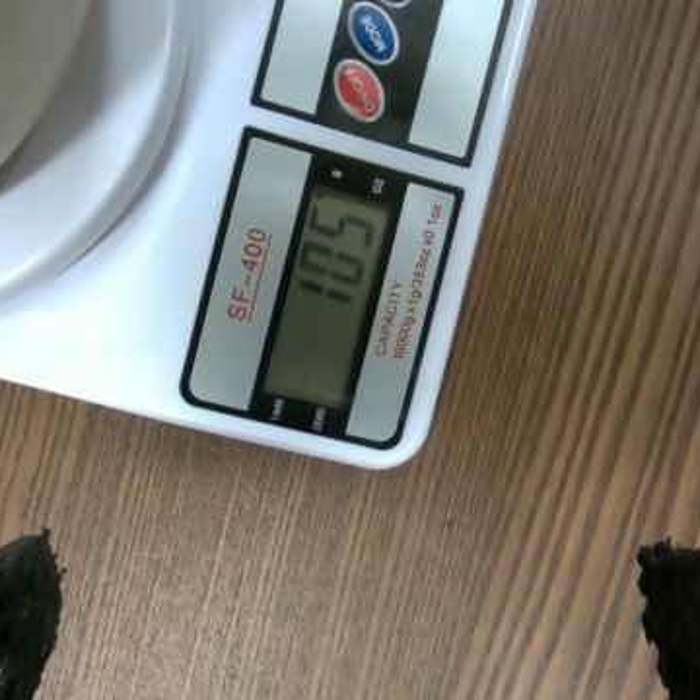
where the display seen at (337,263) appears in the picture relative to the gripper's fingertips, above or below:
above
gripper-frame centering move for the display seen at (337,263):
7 millimetres to the left / 24 millimetres up
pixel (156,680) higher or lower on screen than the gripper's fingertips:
lower
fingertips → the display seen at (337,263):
81 millimetres
